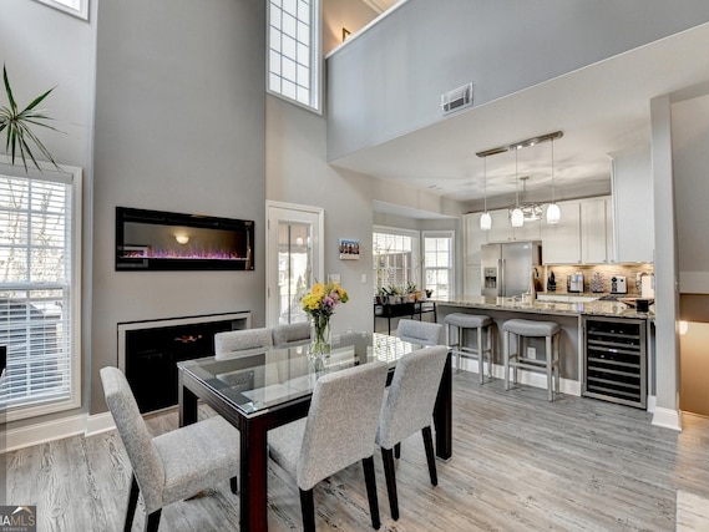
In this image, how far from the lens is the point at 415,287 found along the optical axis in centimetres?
694

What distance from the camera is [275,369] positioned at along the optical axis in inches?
85.2

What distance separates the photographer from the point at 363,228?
515 cm

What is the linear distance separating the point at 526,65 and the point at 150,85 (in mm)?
3199

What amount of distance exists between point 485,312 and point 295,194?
275 centimetres

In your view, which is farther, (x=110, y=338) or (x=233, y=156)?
(x=233, y=156)

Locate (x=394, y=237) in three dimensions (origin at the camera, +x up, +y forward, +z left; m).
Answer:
(0.58, 7.18, -0.81)

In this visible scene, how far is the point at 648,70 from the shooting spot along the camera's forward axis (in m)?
2.51

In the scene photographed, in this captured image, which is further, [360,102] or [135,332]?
[360,102]

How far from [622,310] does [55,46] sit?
18.2ft

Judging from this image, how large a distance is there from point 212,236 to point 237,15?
2383mm

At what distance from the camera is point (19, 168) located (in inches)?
105

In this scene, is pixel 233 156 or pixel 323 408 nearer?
pixel 323 408

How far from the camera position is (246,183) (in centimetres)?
380

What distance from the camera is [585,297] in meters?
5.86

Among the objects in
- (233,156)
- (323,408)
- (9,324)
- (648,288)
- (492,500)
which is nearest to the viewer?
(323,408)

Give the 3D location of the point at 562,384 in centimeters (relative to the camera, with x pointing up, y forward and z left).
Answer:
(-125, 372, -220)

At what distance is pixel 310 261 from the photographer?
14.8 feet

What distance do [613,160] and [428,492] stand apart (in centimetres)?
442

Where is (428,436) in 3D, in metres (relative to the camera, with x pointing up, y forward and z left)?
(-1.03, 2.12, -0.44)

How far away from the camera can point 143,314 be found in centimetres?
311

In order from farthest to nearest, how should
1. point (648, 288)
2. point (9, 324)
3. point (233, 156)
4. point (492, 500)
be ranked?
point (648, 288) > point (233, 156) > point (9, 324) > point (492, 500)

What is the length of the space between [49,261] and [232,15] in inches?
117
